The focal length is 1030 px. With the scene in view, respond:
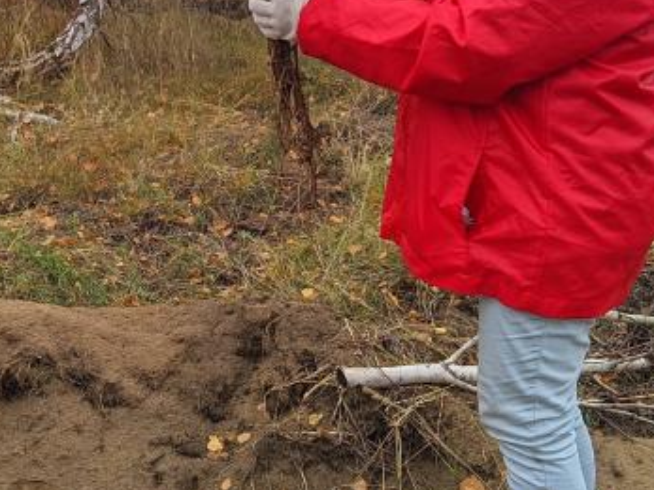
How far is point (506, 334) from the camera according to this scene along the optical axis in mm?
2146

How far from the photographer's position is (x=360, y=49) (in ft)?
6.66

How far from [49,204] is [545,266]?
4226 millimetres

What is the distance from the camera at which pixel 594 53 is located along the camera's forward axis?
199 cm

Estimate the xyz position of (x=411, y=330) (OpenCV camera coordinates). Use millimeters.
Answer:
(298, 305, 3805)

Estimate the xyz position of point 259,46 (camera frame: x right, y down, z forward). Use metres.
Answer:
(-0.58, -1.70, 8.68)

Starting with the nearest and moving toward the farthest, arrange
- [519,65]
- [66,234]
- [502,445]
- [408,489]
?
[519,65]
[502,445]
[408,489]
[66,234]

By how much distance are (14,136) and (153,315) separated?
10.6 feet

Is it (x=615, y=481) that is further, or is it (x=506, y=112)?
(x=615, y=481)

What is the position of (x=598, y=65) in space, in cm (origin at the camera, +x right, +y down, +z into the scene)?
(51, -34, 200)

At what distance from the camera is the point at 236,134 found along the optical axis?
22.2 ft

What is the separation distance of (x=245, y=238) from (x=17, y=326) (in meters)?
1.70

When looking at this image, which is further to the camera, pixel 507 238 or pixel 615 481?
pixel 615 481

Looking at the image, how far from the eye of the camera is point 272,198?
5.67 metres

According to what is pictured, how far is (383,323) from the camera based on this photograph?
3.97 meters

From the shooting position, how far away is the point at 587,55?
78.0 inches

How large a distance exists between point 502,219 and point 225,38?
6.98 m

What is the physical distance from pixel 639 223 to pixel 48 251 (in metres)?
3.33

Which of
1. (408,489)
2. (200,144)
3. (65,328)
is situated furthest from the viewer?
(200,144)

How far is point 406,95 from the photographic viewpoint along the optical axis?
2182 mm

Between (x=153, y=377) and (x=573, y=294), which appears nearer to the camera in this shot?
(x=573, y=294)

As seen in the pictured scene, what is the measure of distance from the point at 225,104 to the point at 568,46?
19.4 feet

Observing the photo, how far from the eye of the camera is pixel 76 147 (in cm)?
640
